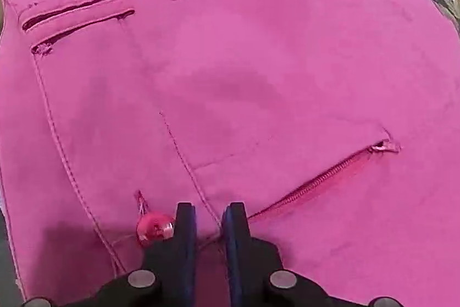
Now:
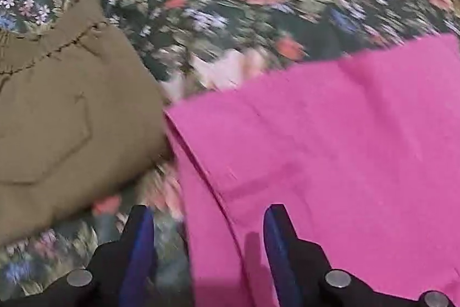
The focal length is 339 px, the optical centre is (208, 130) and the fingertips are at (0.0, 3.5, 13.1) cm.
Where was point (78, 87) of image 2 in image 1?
out of view
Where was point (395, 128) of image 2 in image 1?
out of view
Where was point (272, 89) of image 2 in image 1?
out of view
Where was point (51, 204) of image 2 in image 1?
out of view
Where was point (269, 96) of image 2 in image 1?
out of view
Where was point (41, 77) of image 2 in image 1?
out of view
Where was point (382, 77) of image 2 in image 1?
out of view
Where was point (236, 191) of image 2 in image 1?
[42, 19]
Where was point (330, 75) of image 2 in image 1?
out of view
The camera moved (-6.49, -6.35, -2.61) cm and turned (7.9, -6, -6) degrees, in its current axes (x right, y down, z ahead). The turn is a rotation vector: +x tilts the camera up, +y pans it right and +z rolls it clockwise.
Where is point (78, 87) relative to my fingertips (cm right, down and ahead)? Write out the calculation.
Same point in image 1: out of view, so can't triangulate
Depth by eye ≈ 26.3 cm
Right of the camera ≈ -10.7 cm
Down from the camera ≈ -3.5 cm
From the fingertips = (right, down, depth) - fingertips = (-10.7, -3.5, 26.3) - (0.0, 3.5, 13.1) = (-10.7, -7.0, 13.2) cm
Between the fingers? no
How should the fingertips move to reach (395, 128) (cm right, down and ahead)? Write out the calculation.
Same point in image 1: out of view, so can't triangulate
Depth by eye ≈ 21.8 cm
Right of the camera ≈ 13.5 cm
Down from the camera ≈ -0.1 cm
From the fingertips = (right, down, depth) - fingertips = (13.5, -0.1, 21.8) - (0.0, 3.5, 13.1) = (13.5, -3.6, 8.7) cm
Between the fingers? no
